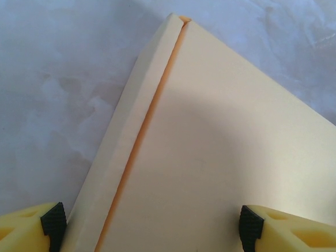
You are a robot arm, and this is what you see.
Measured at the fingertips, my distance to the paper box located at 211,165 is 3 centimetres.
